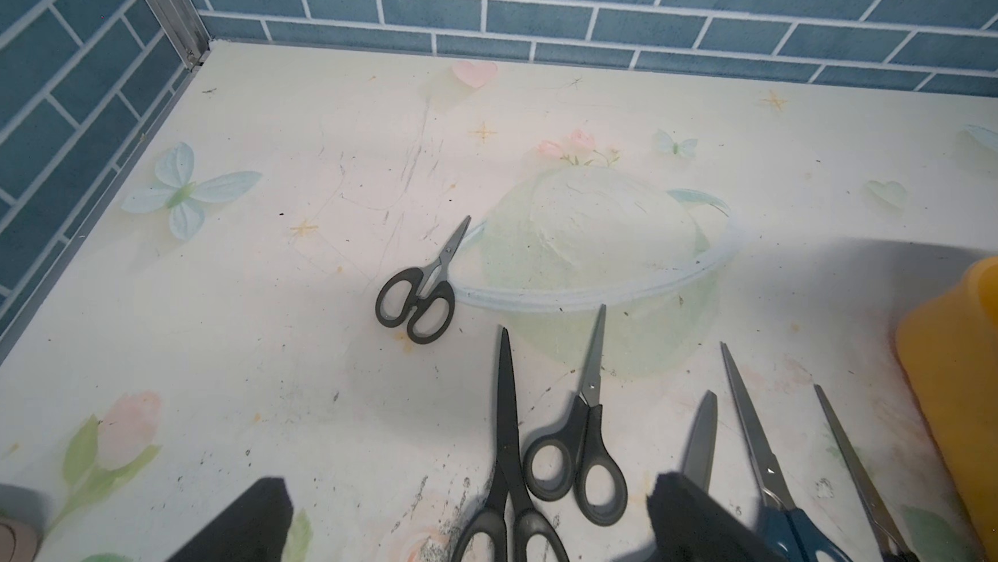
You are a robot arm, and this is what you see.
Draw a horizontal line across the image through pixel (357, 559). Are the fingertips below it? no
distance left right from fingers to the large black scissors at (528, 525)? right 35 millimeters
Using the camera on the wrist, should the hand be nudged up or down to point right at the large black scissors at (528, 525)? down
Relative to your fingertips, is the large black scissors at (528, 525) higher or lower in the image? lower
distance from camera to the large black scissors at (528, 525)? 225 millimeters
